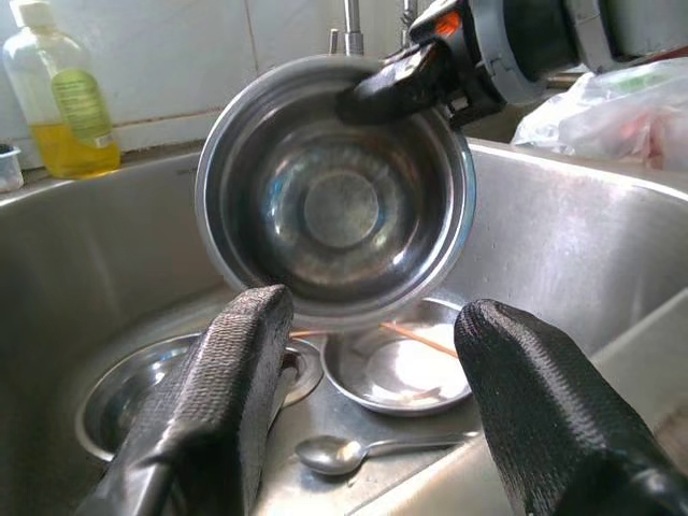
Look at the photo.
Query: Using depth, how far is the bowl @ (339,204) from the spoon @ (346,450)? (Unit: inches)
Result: Looks like 7.9 in.
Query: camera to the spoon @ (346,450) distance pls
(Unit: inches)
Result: I'd estimate 13.9 in.
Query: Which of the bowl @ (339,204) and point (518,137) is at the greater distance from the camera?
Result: Point (518,137), I'd say.
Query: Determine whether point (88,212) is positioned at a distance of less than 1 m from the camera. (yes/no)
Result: yes
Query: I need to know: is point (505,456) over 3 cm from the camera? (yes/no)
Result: yes
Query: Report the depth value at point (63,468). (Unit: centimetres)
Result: Maybe 32.8 cm.
